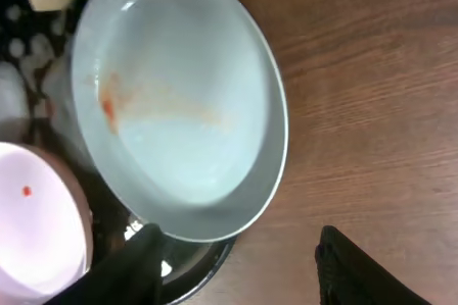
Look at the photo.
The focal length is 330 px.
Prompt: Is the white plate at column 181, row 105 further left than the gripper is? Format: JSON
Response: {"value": true}

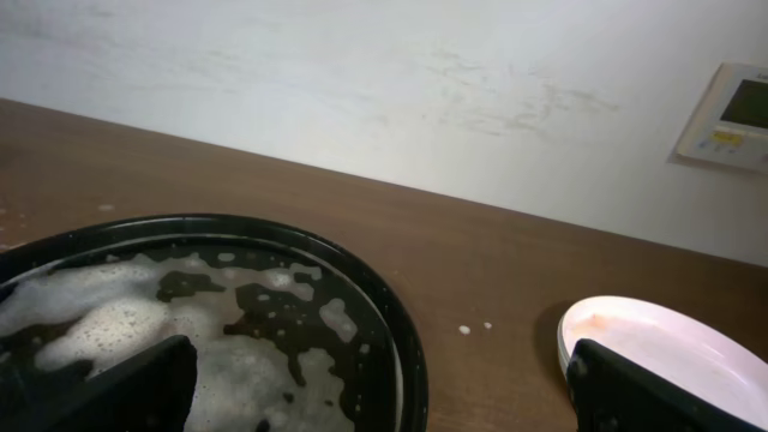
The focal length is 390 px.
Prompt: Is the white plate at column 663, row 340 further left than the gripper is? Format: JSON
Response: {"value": false}

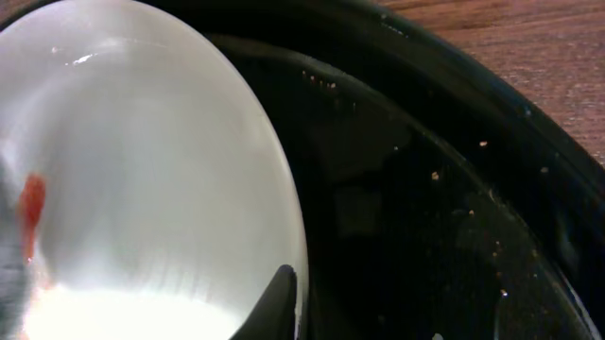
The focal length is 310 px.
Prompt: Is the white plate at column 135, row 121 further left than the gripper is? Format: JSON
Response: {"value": true}

